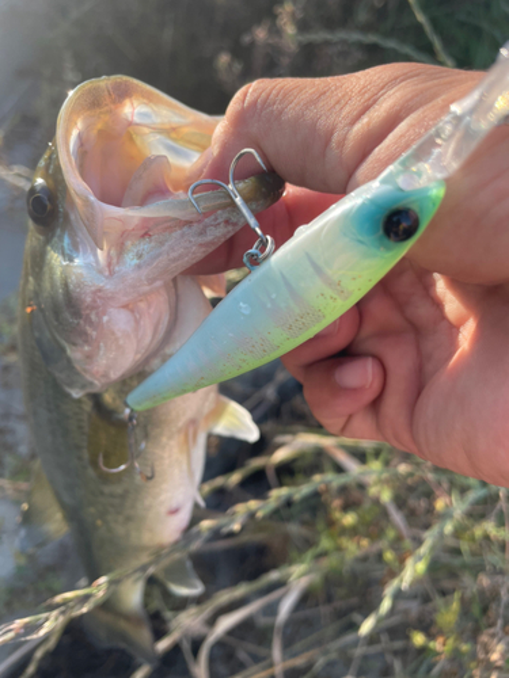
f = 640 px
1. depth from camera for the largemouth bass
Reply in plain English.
The z-distance from the camera to the largemouth bass is 220 millimeters.
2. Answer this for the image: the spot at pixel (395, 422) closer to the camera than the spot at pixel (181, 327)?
no
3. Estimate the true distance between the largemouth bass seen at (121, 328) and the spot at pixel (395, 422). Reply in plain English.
Measured in 3D, the distance from the largemouth bass seen at (121, 328) to the spot at pixel (395, 422) is 124 millimeters.
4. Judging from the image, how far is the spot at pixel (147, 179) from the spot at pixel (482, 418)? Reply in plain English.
The spot at pixel (147, 179) and the spot at pixel (482, 418) sit about 138 millimeters from each other.
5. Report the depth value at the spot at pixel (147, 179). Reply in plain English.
From where the picture was taken, the spot at pixel (147, 179) is about 211 millimeters away.
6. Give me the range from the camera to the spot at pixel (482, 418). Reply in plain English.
The spot at pixel (482, 418) appears at a camera distance of 220 millimeters.
